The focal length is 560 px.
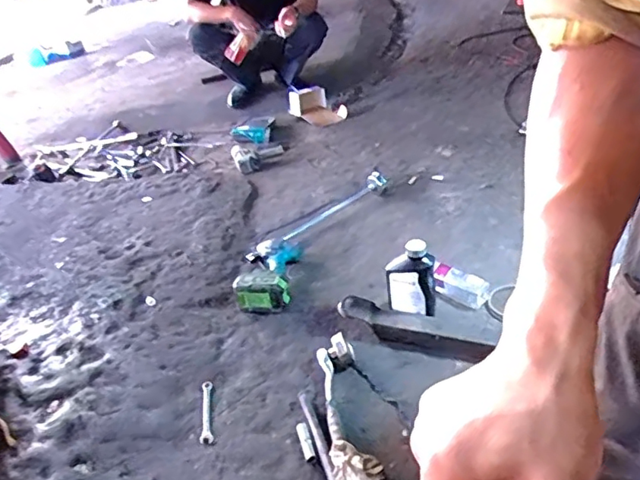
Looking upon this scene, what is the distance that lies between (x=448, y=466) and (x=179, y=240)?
159.6 centimetres

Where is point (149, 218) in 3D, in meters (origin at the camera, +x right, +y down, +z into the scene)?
(-0.583, -0.074, 1.878)

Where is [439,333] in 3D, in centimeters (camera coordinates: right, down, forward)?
(27.7, 21.7, 130.4)

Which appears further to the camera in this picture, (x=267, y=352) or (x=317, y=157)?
(x=317, y=157)

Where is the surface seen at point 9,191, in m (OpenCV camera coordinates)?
(-1.124, -0.177, 1.977)

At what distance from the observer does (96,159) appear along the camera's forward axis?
248.8cm

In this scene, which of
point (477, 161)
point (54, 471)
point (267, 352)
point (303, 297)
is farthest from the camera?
point (477, 161)

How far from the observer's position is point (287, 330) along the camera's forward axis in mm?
1394

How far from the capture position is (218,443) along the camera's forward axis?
111.7 centimetres

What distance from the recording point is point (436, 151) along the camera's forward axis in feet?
7.099

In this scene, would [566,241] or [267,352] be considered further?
[267,352]

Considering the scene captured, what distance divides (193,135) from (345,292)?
143.6cm

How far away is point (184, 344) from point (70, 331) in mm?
312

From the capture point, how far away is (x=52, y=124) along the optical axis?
2583 millimetres

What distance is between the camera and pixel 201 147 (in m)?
2.511

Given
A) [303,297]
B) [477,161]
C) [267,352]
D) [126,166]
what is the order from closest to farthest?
[267,352] → [303,297] → [477,161] → [126,166]

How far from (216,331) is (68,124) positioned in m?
1.741

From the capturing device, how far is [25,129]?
2.548 metres

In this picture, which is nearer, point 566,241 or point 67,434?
point 566,241

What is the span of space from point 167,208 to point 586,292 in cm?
180.9

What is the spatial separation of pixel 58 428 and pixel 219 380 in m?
0.344

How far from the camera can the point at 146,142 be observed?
8.322 feet

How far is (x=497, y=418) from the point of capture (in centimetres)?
25.6
